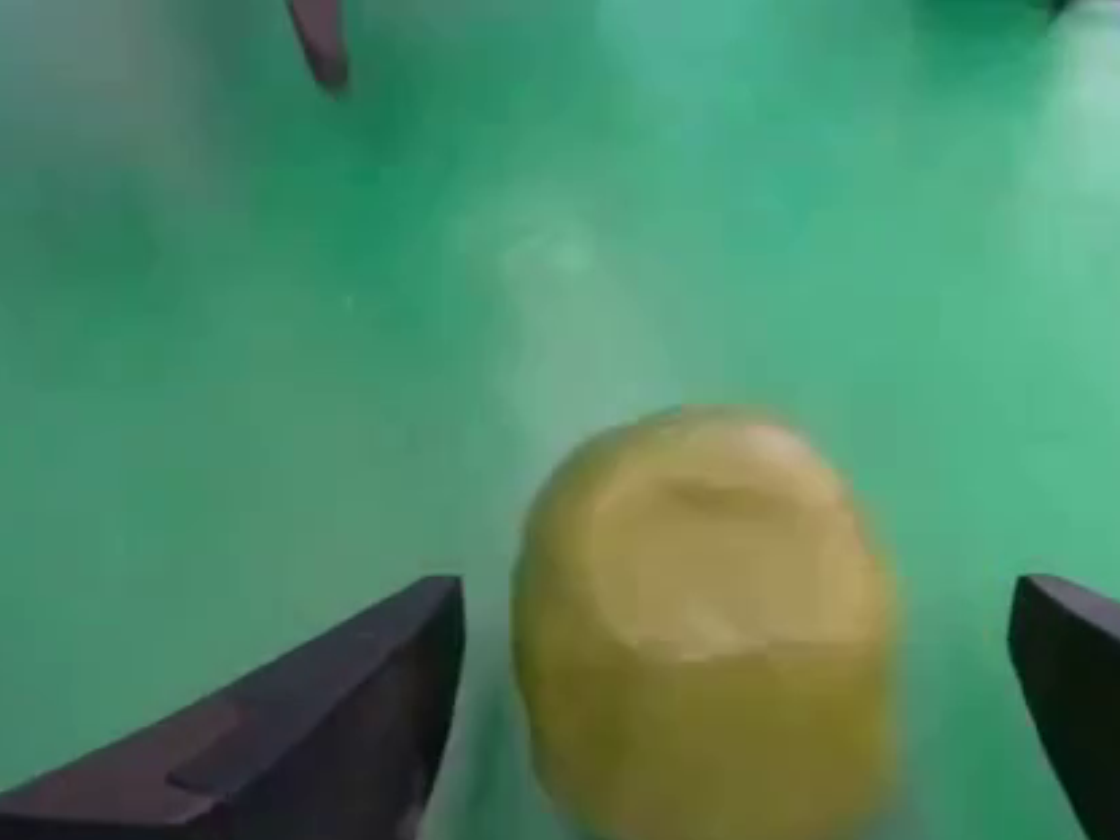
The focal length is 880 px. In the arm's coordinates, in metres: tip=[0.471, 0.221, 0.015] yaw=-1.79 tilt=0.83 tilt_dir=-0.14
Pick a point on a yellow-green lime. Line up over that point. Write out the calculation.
Yellow-green lime: pixel (709, 642)
Where the gripper would land: (765, 632)
Error right in the image ≈ -0.005 m
Error up in the image ≈ -0.008 m
Image right, in the arm's axes = (cos(yaw), sin(yaw)) = (cos(-1.79), sin(-1.79)) = (-0.217, -0.976)
Image up, in the arm's axes = (-sin(yaw), cos(yaw)) = (0.976, -0.217)
Move = error right × image right + error up × image up = -0.005 × (-0.217, -0.976) + (-0.008) × (0.976, -0.217) = (-0.007, 0.007) m
Goal = tip + move = (0.471, 0.221) + (-0.007, 0.007) = (0.464, 0.228) m
Distance to move = √((-0.007)² + 0.007²) = 0.010 m
Lined up before moving (within 0.02 m)? 0.010 < 0.02, so yes
